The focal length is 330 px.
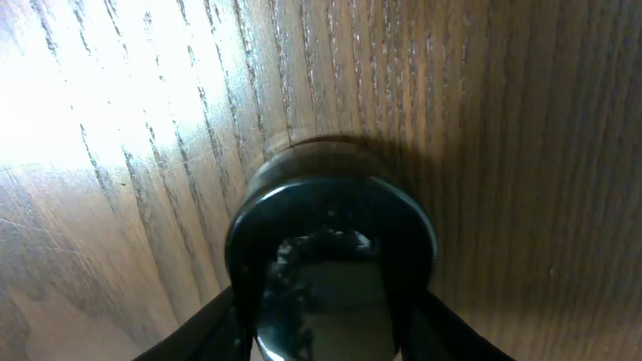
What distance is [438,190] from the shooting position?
0.081m

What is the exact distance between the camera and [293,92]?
0.232 ft

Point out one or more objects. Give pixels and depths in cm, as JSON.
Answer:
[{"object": "glossy black round roll", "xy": [331, 226], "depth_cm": 6.8}]

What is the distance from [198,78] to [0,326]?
0.350 feet

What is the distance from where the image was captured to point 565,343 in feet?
0.344

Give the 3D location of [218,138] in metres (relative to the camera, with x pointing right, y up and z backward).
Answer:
(-0.025, 0.010, -0.075)

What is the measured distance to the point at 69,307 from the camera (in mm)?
99

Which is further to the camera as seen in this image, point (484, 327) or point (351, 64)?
point (484, 327)

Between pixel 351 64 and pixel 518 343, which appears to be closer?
pixel 351 64

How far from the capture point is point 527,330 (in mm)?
102

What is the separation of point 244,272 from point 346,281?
0.075ft

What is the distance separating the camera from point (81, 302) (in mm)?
98

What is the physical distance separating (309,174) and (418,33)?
0.036m

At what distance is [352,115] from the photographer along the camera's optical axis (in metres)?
0.073

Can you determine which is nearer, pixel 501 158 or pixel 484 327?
pixel 501 158

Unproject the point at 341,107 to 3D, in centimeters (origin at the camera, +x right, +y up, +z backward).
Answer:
(0.4, 1.6, -7.2)

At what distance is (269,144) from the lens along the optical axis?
76 millimetres

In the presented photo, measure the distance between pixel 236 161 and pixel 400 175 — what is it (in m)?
0.039
